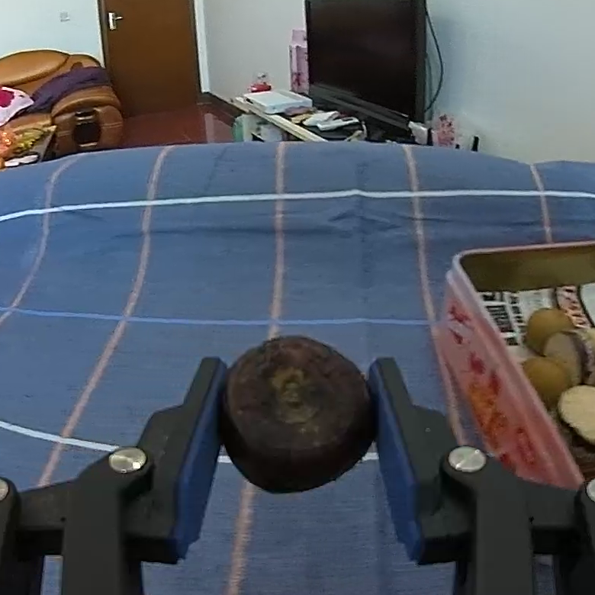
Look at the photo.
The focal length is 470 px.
Prompt: Is the pink tin at (494, 404) neither left of the centre nor in the exact middle of the photo?
Response: yes

Prompt: For the quickest grab of the pink tin at (494, 404), should the gripper parked at the right or left edge of the picture be used?
Response: right

